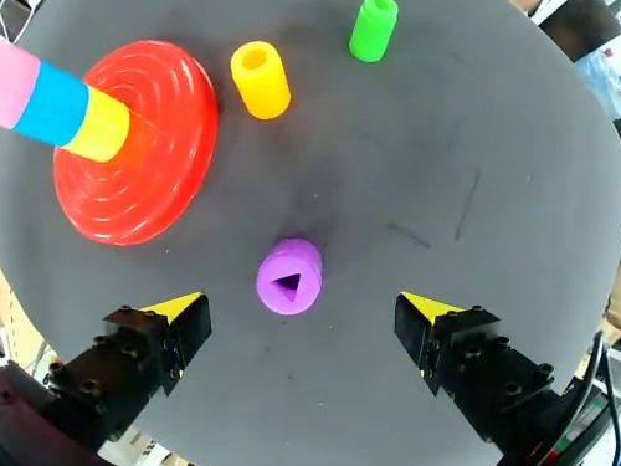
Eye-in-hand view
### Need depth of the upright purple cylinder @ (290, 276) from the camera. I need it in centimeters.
13.0

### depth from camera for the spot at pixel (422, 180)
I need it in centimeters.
17.2

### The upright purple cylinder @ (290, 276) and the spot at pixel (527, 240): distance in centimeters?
20.9

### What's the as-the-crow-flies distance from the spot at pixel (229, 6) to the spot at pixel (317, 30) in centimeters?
8.8

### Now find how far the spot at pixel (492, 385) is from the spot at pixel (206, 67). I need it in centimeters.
24.4

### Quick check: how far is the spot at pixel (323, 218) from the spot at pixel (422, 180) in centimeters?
7.6

